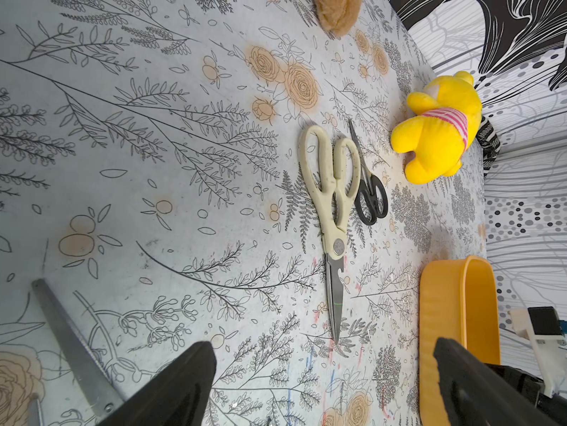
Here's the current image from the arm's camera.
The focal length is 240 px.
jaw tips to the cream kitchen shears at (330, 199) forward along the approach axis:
151 millimetres
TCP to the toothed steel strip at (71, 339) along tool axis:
16 millimetres
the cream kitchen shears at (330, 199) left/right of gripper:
right
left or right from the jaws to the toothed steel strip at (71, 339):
left
